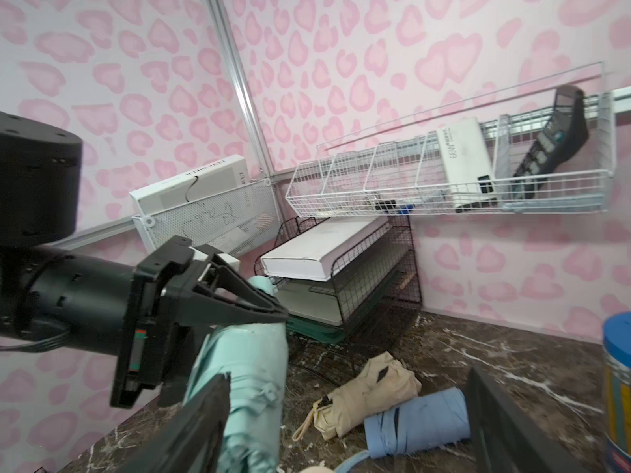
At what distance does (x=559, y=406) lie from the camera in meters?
0.360

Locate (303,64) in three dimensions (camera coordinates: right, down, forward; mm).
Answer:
(-28, -418, 694)

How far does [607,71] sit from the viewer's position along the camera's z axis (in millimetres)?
346

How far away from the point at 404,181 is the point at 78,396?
852 mm

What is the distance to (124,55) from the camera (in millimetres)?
679

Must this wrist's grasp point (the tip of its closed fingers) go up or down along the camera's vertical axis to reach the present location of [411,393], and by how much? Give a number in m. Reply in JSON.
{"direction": "down", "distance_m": 0.181}

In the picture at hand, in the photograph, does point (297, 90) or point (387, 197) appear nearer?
point (387, 197)

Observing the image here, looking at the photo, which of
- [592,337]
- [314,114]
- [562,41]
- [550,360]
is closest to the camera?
[562,41]

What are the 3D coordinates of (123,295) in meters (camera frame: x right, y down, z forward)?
(-0.123, 0.036, 0.180)

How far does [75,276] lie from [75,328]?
0.099 feet

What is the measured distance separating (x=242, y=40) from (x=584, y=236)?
949 millimetres

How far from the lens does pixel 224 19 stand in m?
0.807

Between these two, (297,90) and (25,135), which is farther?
(297,90)

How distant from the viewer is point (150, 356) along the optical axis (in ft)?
0.576

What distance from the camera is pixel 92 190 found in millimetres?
644

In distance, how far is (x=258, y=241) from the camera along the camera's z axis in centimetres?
80.3

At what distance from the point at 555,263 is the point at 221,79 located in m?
0.955

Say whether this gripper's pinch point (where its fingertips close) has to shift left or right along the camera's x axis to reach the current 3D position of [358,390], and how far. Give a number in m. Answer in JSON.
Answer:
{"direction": "right", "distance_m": 0.060}

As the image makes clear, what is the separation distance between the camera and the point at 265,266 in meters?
0.574

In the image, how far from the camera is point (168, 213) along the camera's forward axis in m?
0.624

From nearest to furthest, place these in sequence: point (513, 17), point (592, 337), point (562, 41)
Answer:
1. point (562, 41)
2. point (513, 17)
3. point (592, 337)

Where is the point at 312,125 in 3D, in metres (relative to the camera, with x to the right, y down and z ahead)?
(-0.006, -0.289, 0.745)

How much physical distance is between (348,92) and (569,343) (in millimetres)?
658

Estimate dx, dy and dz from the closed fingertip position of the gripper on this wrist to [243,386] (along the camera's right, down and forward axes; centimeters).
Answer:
(-4.7, 1.8, 4.0)

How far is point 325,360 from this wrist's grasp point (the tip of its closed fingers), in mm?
549

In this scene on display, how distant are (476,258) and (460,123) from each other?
0.278 metres

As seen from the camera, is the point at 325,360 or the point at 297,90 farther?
the point at 297,90
